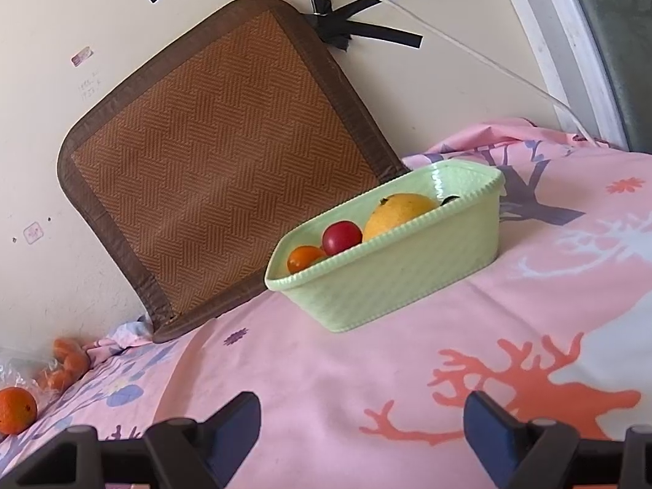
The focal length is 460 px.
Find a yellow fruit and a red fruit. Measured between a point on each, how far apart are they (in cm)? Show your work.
Yellow fruit: pixel (396, 208), depth: about 29.6 cm
Red fruit: pixel (338, 234), depth: about 32.0 cm
Offset across the image: about 4.1 cm
Depth offset = 32.0 - 29.6 = 2.4 cm
Total distance = sqrt(offset across the image^2 + depth offset^2) = sqrt(4.1^2 + 2.4^2) = 4.8 cm
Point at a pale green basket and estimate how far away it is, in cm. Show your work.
Position in the image: (450, 242)
Edges: (286, 295), (499, 196)
Size in pixels = sqrt((499 - 286)^2 + (295 - 196)^2) = 235 px
True size: about 14.6 cm
Distance = focal length * true size / size in pixels = 460 * 14.6 / 235 = 28.6 cm
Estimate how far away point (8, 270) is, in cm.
55.1
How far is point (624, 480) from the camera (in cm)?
6.5
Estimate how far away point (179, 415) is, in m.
0.302
